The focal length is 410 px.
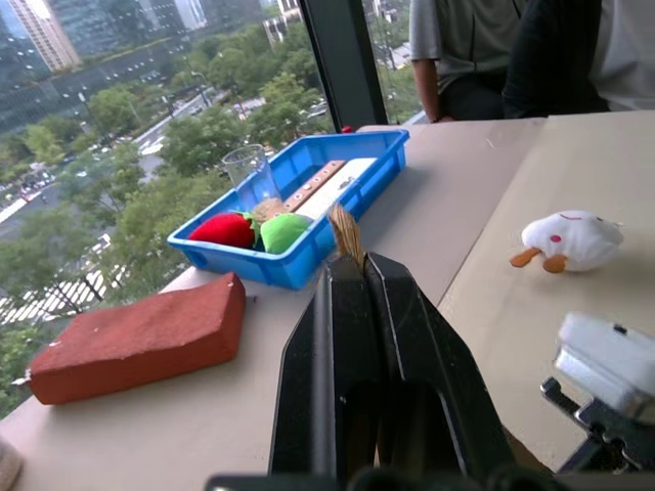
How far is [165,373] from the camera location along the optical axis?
0.41m

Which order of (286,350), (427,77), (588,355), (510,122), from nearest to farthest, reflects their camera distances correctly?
(286,350)
(588,355)
(510,122)
(427,77)

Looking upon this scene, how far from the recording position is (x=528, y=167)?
54.4 centimetres

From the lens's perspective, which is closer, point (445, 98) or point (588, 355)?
point (588, 355)

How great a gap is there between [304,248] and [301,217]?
0.06 metres

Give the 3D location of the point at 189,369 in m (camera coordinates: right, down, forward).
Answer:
(-0.134, 0.124, 0.406)

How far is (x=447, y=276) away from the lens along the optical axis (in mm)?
416

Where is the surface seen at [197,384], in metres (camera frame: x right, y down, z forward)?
(-0.125, 0.137, 0.403)

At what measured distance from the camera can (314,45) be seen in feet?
4.17

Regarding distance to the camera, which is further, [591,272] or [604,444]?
[591,272]

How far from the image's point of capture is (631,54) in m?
0.76

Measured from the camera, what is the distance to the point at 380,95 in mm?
1271

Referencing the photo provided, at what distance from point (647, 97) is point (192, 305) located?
930mm

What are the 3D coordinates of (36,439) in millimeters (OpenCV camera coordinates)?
(-298, 201, 420)

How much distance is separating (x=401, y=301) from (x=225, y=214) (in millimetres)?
524

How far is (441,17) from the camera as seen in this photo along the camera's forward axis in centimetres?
109.9

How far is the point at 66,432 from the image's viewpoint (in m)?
0.41

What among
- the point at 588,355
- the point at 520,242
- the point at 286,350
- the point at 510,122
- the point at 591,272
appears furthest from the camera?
the point at 510,122

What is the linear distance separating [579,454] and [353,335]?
18.6cm

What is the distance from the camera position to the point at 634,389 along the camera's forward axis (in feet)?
0.51

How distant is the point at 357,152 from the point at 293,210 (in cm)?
18.8

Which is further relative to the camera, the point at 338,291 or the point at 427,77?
the point at 427,77

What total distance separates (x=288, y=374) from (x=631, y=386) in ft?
0.53
